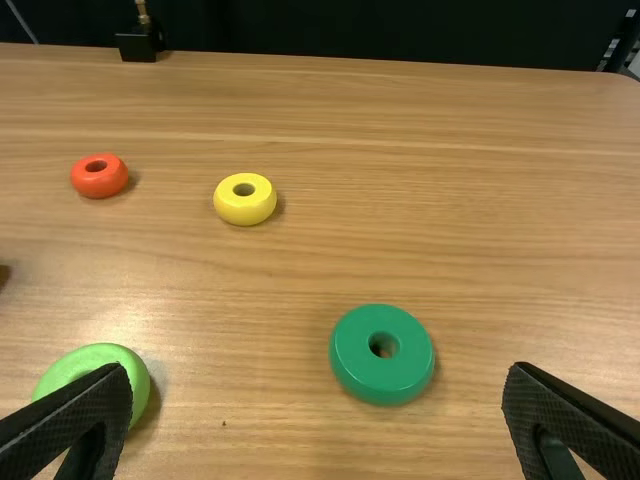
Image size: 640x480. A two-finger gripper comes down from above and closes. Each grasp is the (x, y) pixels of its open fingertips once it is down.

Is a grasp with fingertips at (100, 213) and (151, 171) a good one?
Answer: No

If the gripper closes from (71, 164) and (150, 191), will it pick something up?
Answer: Yes

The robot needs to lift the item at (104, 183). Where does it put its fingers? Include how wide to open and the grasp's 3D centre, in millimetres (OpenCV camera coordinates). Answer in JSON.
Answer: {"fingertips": [[61, 194], [141, 170]], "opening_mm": 65, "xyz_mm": [-177, -50, 325]}

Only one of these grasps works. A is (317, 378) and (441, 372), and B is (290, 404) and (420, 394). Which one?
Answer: A

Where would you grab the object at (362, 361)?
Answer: [[313, 335], [448, 386]]

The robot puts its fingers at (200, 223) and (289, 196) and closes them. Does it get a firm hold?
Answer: Yes

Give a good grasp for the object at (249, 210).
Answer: [[201, 209], [289, 201]]

